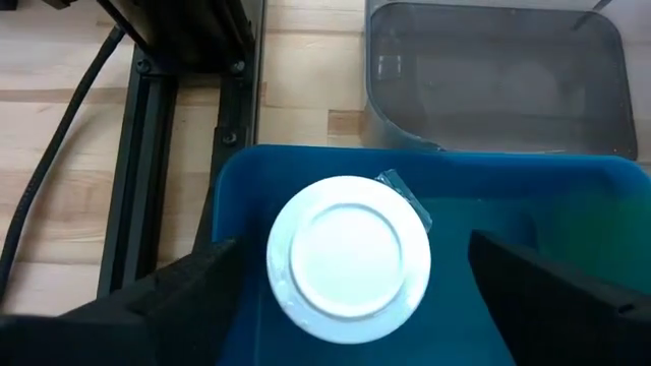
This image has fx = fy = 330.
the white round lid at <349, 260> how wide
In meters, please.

0.044

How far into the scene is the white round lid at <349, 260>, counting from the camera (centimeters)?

8.8

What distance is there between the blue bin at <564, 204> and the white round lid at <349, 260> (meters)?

0.159

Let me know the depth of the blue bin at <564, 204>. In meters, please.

0.183

